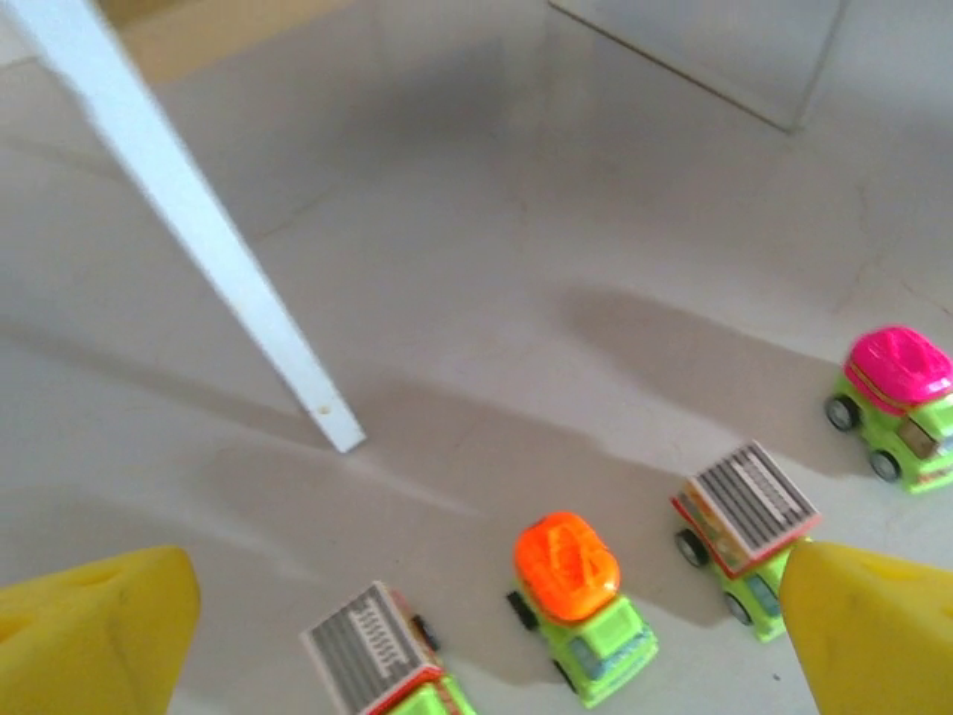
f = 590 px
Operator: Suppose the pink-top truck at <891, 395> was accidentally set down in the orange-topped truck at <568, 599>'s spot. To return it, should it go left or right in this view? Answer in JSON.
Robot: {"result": "right"}
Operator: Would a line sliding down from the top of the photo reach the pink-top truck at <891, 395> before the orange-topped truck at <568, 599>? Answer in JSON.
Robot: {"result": "yes"}
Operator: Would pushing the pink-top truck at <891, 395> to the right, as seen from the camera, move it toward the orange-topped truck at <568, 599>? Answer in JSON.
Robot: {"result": "no"}
